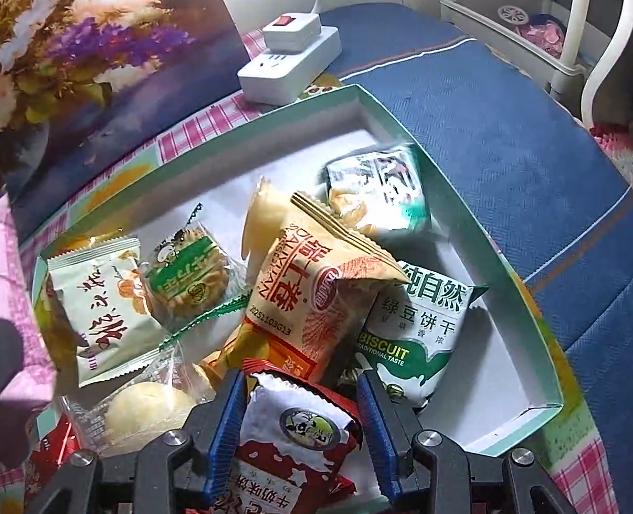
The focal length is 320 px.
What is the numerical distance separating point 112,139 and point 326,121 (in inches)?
8.16

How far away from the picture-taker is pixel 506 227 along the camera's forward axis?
17.3cm

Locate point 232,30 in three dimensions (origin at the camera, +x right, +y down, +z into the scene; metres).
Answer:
(-0.071, -0.211, 0.235)

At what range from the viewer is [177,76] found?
0.245 metres

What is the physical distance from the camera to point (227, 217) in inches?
8.11

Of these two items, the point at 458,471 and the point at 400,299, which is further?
the point at 400,299

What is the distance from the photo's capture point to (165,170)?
0.675 ft

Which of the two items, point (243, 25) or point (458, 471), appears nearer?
point (458, 471)

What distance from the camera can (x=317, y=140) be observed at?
223mm

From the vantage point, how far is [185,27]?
21.6 cm

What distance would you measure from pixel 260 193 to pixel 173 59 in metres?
0.195

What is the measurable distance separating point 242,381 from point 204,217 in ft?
0.448

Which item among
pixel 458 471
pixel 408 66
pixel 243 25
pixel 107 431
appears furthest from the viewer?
pixel 243 25

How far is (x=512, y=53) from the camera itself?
11.33 inches

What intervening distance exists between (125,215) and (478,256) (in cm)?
23.8

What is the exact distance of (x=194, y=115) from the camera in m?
0.275

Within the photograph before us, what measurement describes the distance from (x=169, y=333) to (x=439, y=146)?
0.696 ft

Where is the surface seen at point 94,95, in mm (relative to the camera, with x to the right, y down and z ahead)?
(-199, -157, 218)

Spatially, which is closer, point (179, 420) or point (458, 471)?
point (458, 471)

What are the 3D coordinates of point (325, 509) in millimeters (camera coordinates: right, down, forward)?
(6, 116, 117)

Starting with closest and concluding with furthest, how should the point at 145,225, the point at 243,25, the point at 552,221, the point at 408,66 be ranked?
the point at 552,221, the point at 145,225, the point at 408,66, the point at 243,25

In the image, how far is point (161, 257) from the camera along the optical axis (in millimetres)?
175

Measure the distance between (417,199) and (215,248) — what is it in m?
0.108
